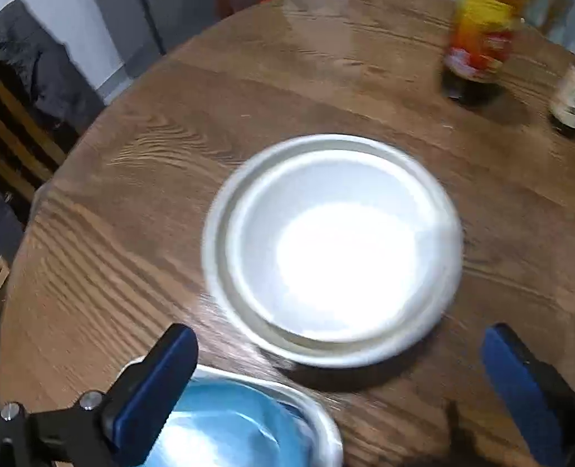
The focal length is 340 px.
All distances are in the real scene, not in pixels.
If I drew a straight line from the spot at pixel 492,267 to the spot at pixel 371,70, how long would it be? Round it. 9 inches
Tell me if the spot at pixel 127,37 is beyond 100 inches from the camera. No
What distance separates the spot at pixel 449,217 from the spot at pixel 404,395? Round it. 5 inches
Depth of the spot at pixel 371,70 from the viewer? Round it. 13 inches
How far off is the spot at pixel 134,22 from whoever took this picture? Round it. 47 inches
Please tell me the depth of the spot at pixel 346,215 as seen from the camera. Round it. 8 inches
